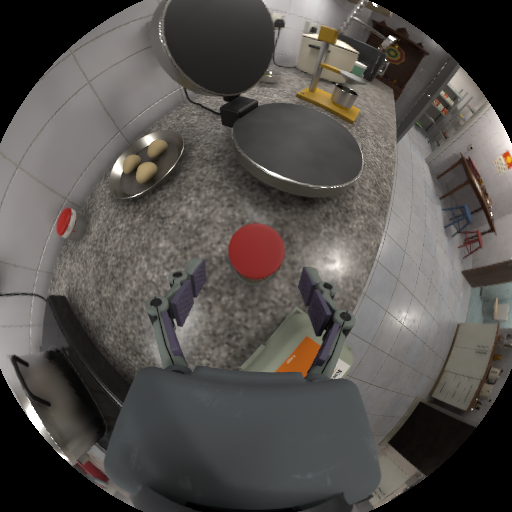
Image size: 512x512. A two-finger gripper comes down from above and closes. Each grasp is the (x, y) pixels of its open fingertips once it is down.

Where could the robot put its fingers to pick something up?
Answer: [[136, 187], [162, 164]]

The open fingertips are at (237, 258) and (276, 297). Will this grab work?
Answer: No

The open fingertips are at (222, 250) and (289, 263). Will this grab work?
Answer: Yes

